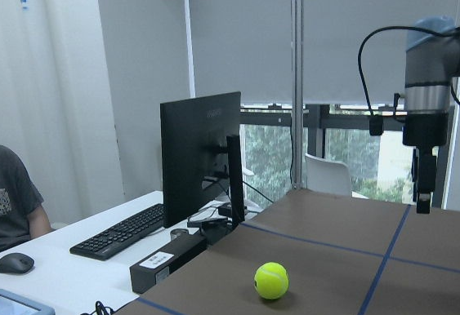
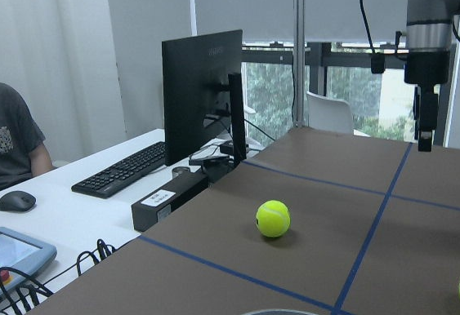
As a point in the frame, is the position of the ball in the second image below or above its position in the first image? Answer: Above
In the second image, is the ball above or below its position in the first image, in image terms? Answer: Above
